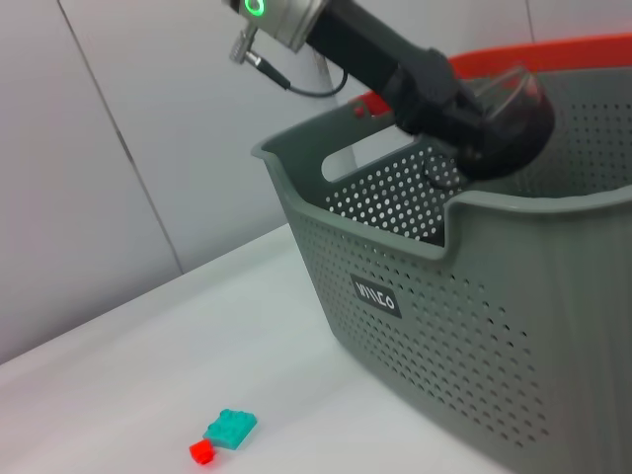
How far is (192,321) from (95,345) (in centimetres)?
12.8

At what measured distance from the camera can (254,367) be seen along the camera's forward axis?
561mm

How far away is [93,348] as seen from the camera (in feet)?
2.340

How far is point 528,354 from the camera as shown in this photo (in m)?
0.285

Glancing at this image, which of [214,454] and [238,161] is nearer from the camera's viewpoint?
[214,454]

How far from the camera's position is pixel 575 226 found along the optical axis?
231 mm

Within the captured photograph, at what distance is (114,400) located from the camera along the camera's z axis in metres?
0.592

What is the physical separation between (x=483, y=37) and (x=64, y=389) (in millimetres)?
565

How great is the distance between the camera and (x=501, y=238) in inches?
10.18

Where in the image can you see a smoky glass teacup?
[518,110]

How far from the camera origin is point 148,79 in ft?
2.634

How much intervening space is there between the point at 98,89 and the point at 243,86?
0.636 feet

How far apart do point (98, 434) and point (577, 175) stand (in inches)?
19.25

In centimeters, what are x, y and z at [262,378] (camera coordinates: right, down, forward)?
(-5.4, 12.6, 54.1)

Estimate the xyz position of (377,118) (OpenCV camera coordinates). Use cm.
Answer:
(5.3, -11.6, 57.2)

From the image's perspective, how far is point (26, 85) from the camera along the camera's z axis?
0.745 metres

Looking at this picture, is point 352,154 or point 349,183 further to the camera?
point 352,154

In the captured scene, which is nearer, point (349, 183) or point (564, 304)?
point (564, 304)
